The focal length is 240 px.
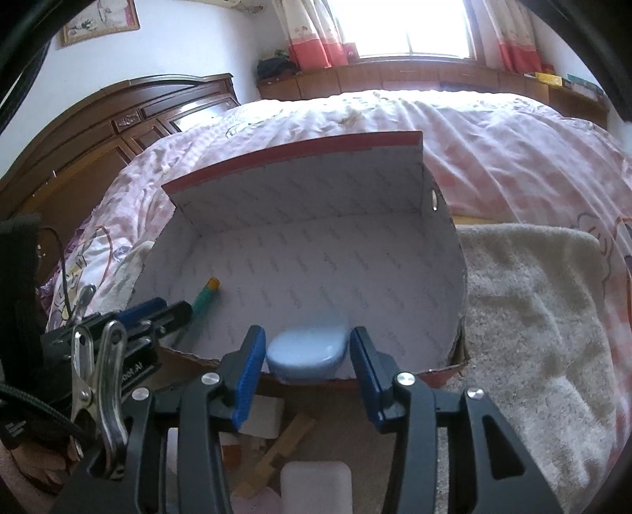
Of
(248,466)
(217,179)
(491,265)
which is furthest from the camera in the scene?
(217,179)

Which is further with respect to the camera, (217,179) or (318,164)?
(217,179)

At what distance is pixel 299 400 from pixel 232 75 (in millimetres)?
2199

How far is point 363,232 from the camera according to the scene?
220 mm

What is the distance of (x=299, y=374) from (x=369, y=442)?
0.261 feet

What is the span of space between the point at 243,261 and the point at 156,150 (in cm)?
63.5

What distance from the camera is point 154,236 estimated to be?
37.6 cm

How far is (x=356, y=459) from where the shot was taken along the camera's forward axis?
4.56 inches

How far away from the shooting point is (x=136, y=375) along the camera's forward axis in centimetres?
9.2

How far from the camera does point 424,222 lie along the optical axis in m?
0.20

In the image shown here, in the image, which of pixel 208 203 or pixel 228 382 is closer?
pixel 228 382

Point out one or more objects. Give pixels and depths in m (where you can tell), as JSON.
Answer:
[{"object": "lighter", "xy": [205, 299], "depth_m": 0.214}, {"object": "light blue tape dispenser", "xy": [306, 352], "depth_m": 0.106}, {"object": "white block", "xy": [316, 490]}, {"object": "box", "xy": [296, 150], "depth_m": 0.185}, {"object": "dark wooden headboard", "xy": [118, 131]}, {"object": "cream towel", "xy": [533, 316]}]

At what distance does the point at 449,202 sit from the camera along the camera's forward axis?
0.730 ft

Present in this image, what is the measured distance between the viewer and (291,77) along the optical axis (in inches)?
67.86

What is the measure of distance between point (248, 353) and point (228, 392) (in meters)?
0.02

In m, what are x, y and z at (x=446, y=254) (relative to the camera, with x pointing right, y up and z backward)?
(0.098, 0.011, -0.147)

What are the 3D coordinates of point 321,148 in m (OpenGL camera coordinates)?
(0.013, 0.099, -0.179)

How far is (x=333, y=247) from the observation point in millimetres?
220
